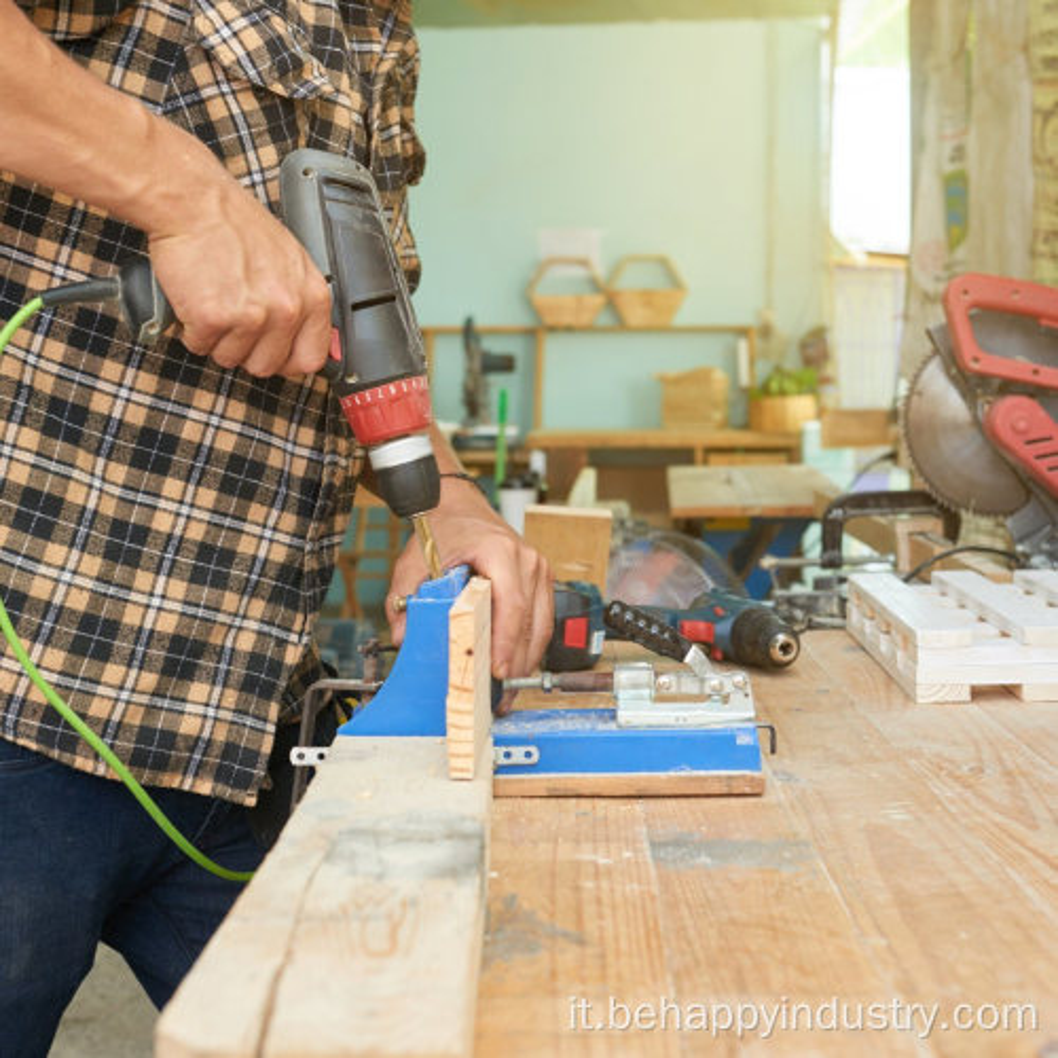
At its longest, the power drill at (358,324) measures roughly 0.3 m.
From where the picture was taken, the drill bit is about 1.4 m away.
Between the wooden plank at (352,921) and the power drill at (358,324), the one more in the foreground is the wooden plank.
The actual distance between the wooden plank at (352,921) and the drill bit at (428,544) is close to 0.4 m.
